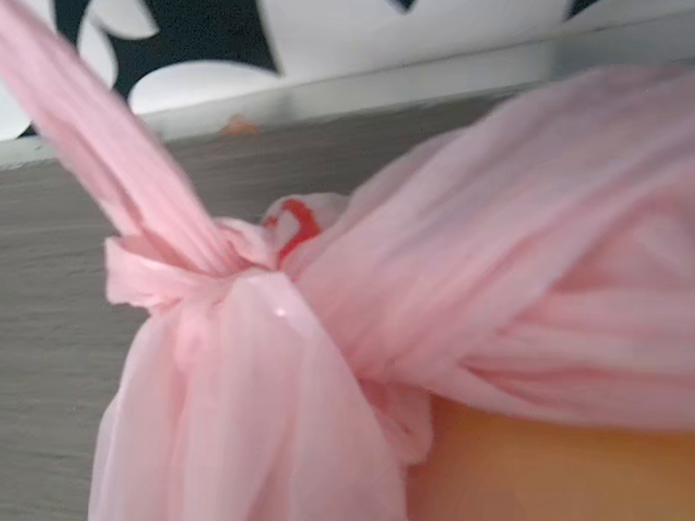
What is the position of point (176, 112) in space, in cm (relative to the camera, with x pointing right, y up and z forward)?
(-10.0, 8.1, 28.5)

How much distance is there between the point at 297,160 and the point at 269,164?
14 mm

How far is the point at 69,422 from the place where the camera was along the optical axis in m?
0.218

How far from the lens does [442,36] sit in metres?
0.266

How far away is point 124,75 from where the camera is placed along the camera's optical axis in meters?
0.277

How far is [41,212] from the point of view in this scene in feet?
0.901

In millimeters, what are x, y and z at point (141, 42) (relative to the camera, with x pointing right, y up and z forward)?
(-112, 110, 263)

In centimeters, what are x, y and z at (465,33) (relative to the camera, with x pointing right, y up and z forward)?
(4.9, 9.6, 26.6)

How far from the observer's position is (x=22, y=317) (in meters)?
0.247

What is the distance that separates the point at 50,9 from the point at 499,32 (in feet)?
0.723

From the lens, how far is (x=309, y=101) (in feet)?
0.875

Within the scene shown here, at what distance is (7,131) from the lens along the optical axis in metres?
0.315

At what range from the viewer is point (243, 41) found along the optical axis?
26.5cm

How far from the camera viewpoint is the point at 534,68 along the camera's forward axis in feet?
0.816
